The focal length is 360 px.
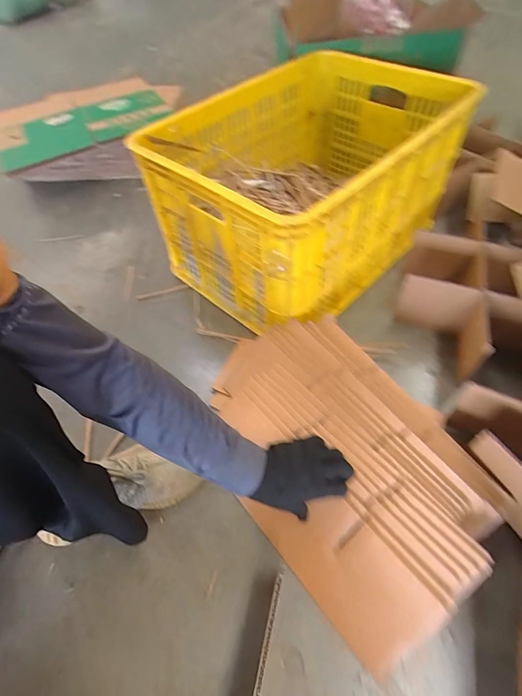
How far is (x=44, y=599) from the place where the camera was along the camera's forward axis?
0.506m

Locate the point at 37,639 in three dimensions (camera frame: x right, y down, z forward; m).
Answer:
(-0.299, 0.391, 0.481)

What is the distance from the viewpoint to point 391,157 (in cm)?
54.6

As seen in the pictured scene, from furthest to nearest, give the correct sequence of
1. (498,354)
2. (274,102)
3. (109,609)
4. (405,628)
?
(274,102) > (498,354) > (109,609) > (405,628)

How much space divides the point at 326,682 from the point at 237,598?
5.51 inches

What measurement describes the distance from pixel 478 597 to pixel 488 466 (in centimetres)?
17.1

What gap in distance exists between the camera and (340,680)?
1.433ft

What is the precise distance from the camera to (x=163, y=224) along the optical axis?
742mm

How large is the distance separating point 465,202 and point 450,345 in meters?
0.436

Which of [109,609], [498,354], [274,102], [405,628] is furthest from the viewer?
[274,102]

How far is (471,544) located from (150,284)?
78.7 centimetres

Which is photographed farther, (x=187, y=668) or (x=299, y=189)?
(x=299, y=189)

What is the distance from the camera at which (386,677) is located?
43.4cm

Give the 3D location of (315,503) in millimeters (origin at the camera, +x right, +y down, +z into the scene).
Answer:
(76, 219, 503)

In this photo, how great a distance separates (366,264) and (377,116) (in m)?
0.369

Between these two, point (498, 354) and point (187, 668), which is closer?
point (187, 668)

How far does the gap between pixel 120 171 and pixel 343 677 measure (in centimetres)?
126.9

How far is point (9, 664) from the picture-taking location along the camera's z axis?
465 millimetres

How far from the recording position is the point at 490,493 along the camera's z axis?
19.08 inches

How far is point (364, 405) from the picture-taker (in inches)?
22.03

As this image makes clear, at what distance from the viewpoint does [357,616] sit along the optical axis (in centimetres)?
45.3

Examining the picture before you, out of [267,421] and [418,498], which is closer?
[418,498]

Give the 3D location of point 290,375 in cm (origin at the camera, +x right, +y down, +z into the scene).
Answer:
(4.9, 4.6, 60.3)
